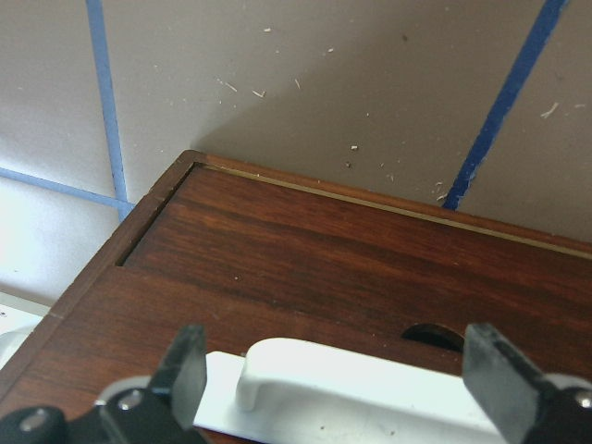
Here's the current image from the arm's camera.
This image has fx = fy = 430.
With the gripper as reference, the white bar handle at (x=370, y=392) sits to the right.
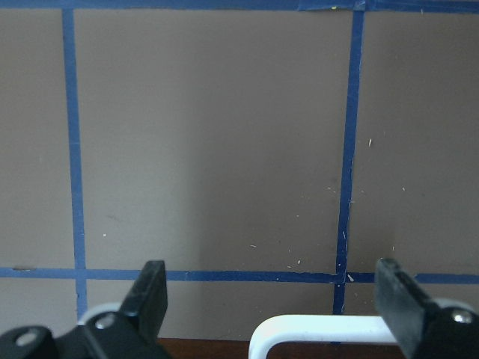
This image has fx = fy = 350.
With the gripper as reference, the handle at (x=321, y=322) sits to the right.
